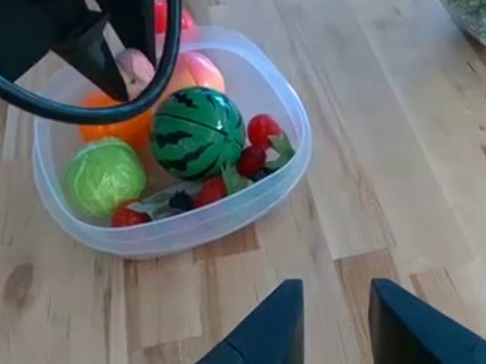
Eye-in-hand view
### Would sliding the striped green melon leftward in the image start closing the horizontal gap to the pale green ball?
Yes

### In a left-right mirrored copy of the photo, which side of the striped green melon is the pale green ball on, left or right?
Right

